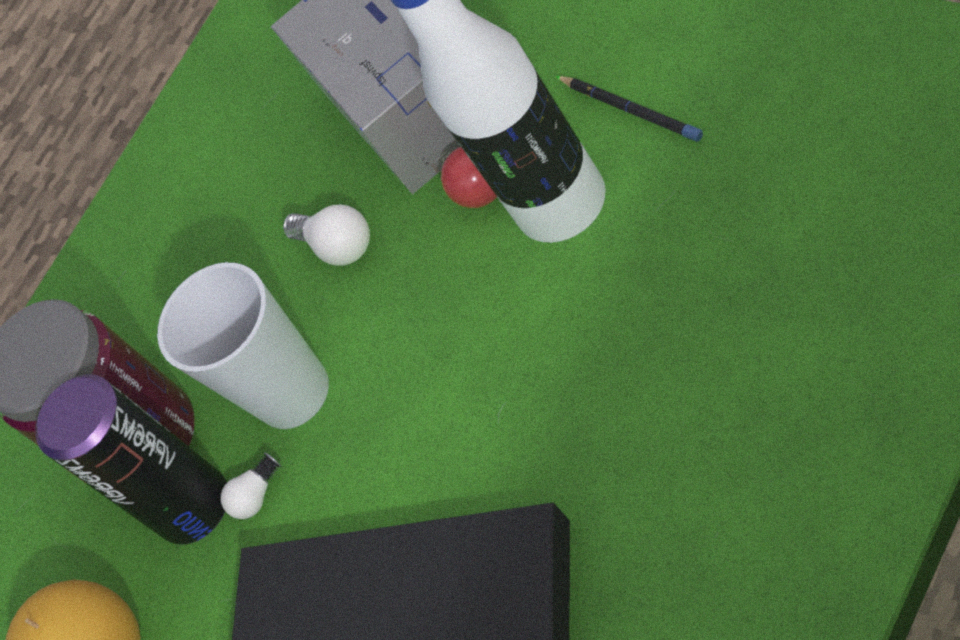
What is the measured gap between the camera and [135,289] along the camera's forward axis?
1.21 metres

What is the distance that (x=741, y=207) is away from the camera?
3.447 feet

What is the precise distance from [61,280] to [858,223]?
1.833 feet

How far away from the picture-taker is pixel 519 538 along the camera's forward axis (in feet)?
3.18

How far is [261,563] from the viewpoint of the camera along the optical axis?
1030 millimetres

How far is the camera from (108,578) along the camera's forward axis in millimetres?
1104

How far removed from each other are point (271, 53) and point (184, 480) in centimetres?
36.3

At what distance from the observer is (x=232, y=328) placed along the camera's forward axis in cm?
109.3

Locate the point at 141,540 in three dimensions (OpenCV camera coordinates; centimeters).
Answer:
(-21.0, 13.7, 110.8)

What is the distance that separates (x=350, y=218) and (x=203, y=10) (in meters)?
1.32

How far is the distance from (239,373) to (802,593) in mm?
342

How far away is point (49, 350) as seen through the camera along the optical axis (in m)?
1.04

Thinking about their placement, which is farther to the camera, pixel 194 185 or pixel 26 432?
pixel 194 185

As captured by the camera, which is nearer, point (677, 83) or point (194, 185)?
point (677, 83)

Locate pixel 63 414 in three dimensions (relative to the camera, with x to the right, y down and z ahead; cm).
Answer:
(-23.3, 5.3, 100.0)

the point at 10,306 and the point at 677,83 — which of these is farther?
the point at 10,306

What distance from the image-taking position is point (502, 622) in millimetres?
950
